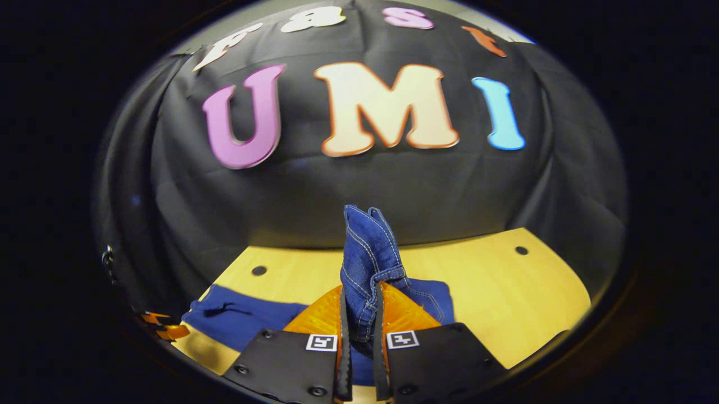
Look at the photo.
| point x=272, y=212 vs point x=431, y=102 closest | Point x=431, y=102 |
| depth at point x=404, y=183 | 12.5 inches |
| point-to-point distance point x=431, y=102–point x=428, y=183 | 6.7 inches |
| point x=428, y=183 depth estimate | 12.5 inches |
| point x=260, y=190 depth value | 12.7 inches |
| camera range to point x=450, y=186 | 12.6 inches |
